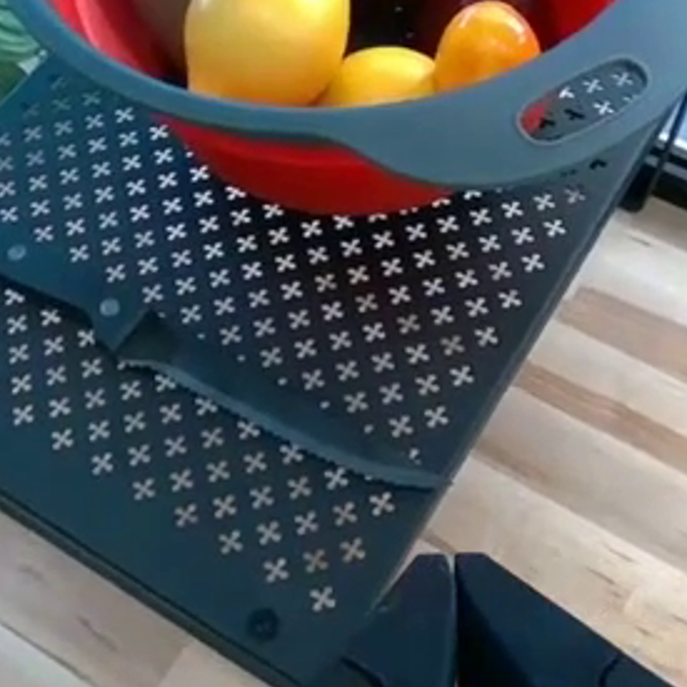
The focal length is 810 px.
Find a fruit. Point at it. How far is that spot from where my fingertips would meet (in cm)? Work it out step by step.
Where the fingertips would meet: pixel (464, 581), depth ≈ 10.9 cm
Fruit: pixel (266, 38), depth ≈ 21.8 cm
Forward = object depth - fingertip depth = 21.8 - 10.9 = 10.9 cm
Right of the fingertips ≈ -4.3 cm
Down from the fingertips ≈ -12.8 cm
Distance = sqrt(forward^2 + right^2 + down^2) = sqrt(10.9^2 + (-4.3)^2 + (-12.8)^2) = 17.4 cm
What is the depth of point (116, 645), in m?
0.36
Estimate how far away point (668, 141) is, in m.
0.43
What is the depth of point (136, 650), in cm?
35.8
